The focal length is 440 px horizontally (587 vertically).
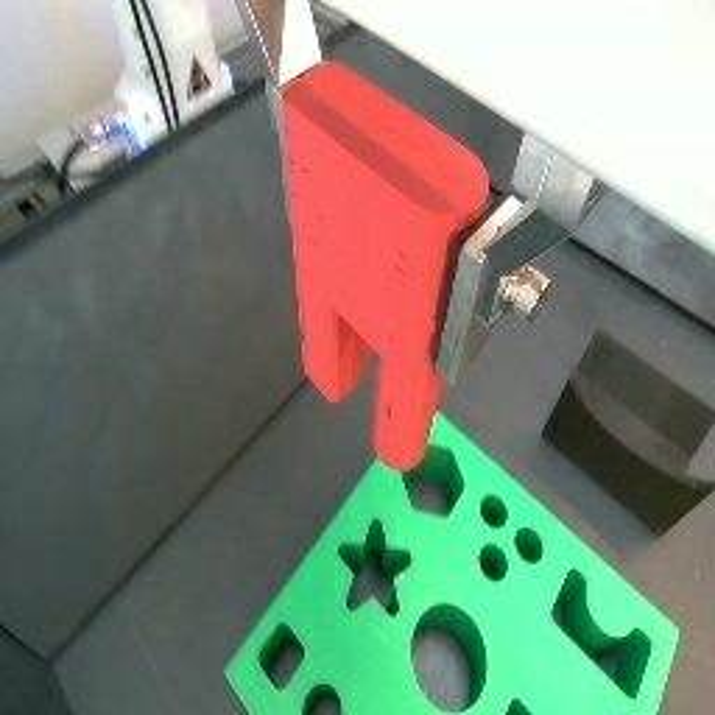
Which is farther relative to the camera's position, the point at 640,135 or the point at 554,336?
the point at 554,336

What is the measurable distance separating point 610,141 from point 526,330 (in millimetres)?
470

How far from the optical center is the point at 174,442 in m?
0.394

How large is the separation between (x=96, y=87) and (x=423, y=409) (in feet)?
2.929

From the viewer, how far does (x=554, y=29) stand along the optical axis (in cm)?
6.5

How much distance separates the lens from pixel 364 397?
464 millimetres

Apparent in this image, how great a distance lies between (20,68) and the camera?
2.320ft

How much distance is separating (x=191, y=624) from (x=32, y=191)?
1.823 feet

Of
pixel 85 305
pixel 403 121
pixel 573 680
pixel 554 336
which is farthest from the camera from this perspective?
pixel 554 336

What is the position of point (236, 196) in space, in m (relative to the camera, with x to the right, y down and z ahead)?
(-0.109, -0.119, 0.422)

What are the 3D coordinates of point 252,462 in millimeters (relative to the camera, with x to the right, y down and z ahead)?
(-94, 75, 429)

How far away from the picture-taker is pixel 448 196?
0.110 metres

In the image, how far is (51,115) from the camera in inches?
30.00

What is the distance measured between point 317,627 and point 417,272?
10.03 inches

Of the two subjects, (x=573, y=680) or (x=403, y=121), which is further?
(x=573, y=680)

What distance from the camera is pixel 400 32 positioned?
8.4cm

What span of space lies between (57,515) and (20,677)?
0.085m

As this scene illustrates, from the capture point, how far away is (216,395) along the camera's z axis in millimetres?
415

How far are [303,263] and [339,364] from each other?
0.037 metres

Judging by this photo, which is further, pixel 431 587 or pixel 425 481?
pixel 425 481

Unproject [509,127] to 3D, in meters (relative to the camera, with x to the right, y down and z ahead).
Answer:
(0.225, -0.245, 0.609)

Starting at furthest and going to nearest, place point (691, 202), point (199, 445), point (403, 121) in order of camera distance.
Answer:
point (199, 445) > point (403, 121) > point (691, 202)

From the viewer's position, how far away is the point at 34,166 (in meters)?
0.664
